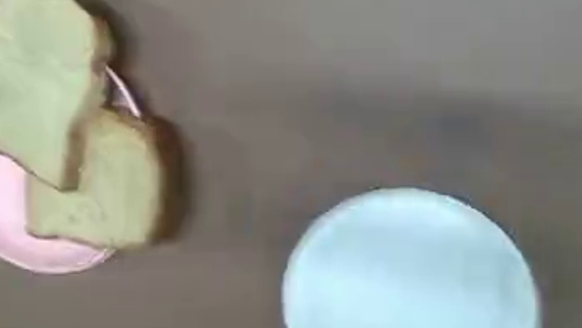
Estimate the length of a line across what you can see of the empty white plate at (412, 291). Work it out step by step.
Physical span ≈ 18.8 cm
Edge pixels: (283, 302), (540, 302)
Span in the image = 540 − 283 = 257 px
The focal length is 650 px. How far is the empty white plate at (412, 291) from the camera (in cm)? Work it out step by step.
Depth = focal length × physical span / span in the image = 650 × 18.8 / 257 = 47.5 cm
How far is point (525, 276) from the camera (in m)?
0.458
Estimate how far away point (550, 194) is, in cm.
45.8
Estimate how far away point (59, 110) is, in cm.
48.3
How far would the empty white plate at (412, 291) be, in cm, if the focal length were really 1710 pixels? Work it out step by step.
Depth = focal length × physical span / span in the image = 1710 × 18.8 / 257 = 125.1 cm
